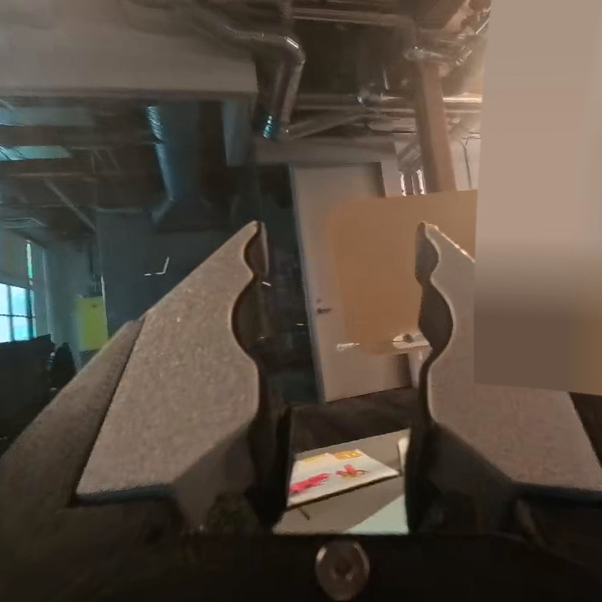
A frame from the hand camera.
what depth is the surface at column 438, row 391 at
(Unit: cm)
7.6 cm
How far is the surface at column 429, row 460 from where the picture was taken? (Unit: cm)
7.4 cm
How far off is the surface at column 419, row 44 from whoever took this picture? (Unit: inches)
114.1 in
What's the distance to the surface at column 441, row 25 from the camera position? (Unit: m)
2.953 m
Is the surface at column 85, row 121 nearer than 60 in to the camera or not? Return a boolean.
False
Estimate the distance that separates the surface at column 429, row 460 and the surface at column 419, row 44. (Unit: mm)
3474 mm
